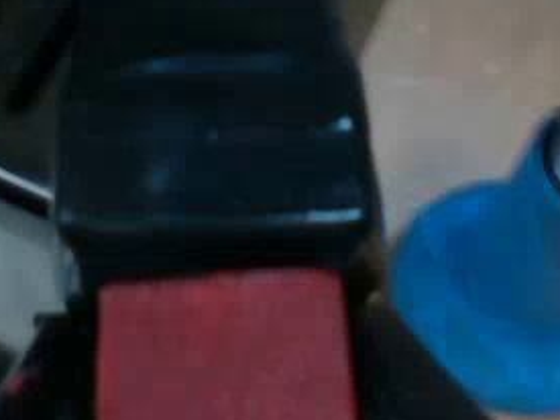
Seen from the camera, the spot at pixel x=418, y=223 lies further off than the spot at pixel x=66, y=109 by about 16.7 centimeters.
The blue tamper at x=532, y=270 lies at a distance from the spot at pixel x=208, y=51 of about 13.9 centimeters.
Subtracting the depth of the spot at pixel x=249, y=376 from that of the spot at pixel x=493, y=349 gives 15.8 centimeters.
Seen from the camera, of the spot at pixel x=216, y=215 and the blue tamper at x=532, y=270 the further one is the blue tamper at x=532, y=270.
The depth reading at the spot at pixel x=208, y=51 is 10.5 centimeters.
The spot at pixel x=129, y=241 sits 9.7 centimeters from the camera.
